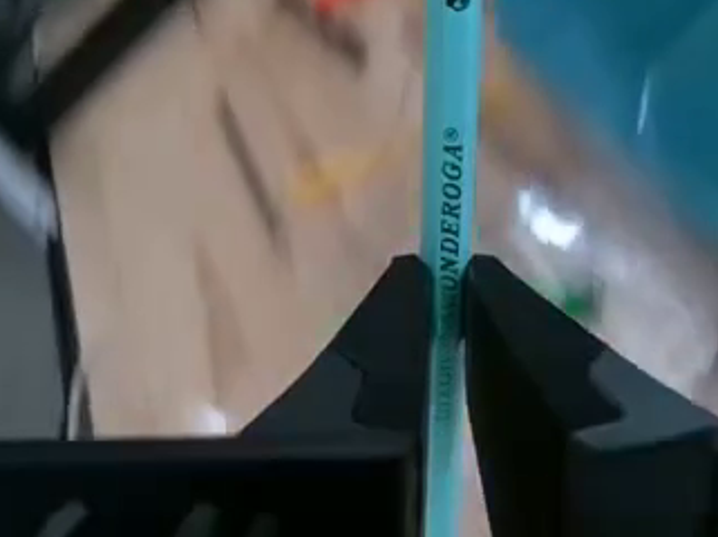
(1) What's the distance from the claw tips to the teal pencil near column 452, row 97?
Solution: It's 1.2 in.
